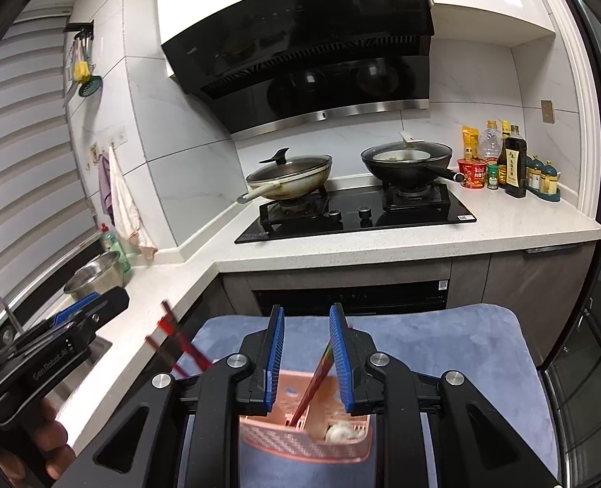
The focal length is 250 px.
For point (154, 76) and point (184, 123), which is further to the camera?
point (184, 123)

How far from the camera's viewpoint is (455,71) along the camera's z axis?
0.736 meters

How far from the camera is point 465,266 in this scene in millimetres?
560

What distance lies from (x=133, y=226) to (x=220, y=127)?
616 millimetres

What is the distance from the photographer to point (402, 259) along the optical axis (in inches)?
22.99

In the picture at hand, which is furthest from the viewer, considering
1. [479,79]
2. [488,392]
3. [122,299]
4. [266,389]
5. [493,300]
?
[479,79]

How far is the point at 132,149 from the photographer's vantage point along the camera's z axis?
63.0 centimetres

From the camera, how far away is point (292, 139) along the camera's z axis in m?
1.089

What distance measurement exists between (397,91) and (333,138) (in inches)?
14.19

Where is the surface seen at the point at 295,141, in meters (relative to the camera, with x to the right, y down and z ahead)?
(-0.026, -0.474, 1.090)

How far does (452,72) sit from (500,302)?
95.2 centimetres

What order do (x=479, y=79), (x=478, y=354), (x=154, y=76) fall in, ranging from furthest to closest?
(x=479, y=79), (x=154, y=76), (x=478, y=354)

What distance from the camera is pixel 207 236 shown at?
907 millimetres

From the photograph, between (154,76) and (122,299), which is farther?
(154,76)

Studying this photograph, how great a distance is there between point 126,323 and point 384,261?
70.0 cm

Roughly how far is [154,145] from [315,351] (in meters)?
0.764

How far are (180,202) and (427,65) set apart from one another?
3.375 feet

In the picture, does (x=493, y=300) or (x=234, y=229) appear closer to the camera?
(x=493, y=300)

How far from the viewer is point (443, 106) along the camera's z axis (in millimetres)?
836

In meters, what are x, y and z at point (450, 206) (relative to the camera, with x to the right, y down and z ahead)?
(0.475, -0.122, 0.688)

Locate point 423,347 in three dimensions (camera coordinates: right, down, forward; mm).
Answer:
(210, 177, 365)

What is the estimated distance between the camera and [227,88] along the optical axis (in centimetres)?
83.6

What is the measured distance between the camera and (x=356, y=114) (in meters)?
0.966
